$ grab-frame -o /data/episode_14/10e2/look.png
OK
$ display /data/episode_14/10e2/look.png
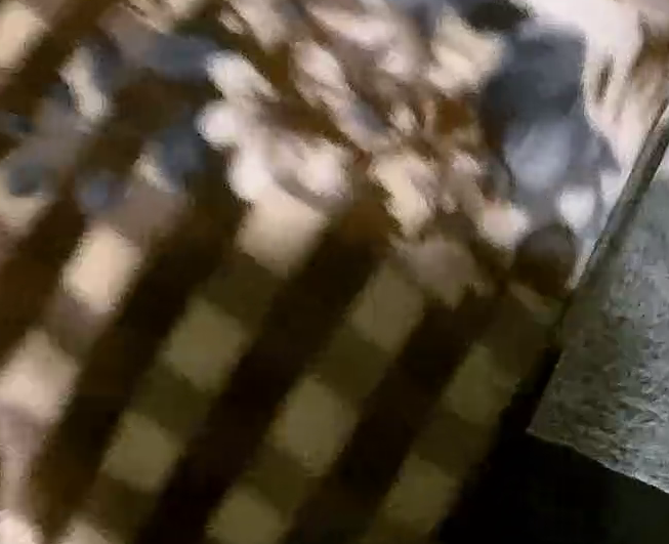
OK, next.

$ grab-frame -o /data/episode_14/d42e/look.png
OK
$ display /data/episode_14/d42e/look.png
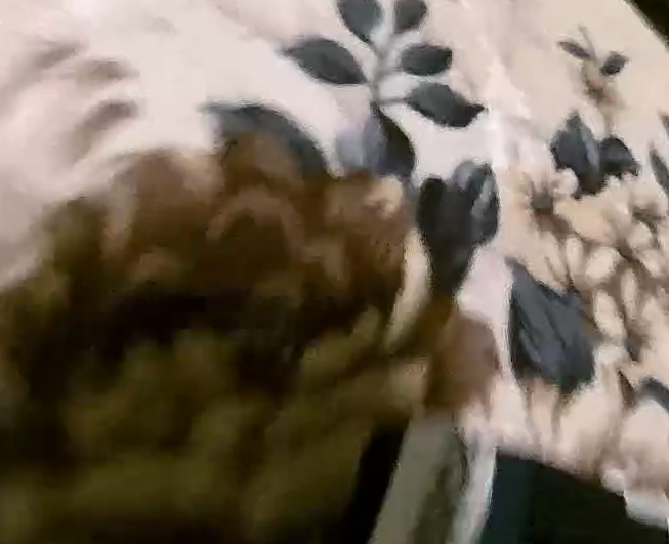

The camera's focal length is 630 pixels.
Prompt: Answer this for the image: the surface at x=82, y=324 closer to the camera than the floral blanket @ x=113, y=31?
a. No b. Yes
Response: b

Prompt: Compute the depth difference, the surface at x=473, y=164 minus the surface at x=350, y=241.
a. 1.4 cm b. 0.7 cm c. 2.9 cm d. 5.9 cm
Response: c

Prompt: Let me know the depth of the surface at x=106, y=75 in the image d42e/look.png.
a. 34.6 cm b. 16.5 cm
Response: b

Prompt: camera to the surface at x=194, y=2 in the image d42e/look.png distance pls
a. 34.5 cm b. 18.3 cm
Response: b

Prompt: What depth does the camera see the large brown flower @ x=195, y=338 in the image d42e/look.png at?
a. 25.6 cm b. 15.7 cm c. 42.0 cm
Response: b

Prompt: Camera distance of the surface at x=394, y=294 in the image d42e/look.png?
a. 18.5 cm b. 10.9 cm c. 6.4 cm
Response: a

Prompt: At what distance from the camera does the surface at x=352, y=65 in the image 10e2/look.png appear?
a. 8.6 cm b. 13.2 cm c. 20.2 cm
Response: b

